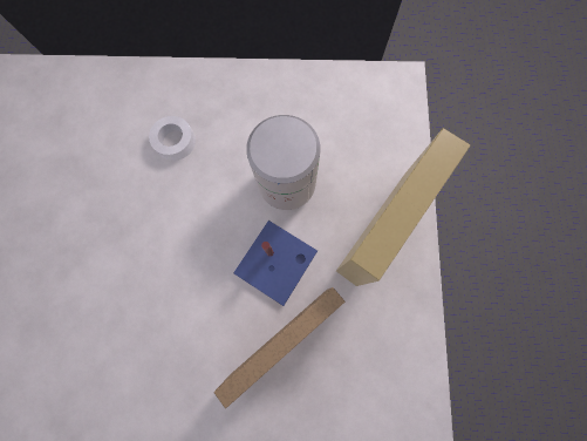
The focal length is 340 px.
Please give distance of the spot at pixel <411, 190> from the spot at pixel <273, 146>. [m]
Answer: 0.138
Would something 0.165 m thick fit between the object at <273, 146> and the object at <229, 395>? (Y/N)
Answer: N
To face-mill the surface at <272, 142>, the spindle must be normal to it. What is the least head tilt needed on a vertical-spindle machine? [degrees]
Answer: 0
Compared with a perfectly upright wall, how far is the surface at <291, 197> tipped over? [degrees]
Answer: 0
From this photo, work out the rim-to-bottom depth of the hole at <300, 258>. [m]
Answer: 0.006
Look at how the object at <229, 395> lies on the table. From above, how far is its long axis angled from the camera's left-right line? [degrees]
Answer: 40
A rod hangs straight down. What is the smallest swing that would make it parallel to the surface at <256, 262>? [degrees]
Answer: 90
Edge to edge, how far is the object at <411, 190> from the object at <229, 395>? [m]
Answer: 0.024
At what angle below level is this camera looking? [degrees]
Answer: 77
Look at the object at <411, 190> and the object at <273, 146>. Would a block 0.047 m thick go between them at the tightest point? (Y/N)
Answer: Y
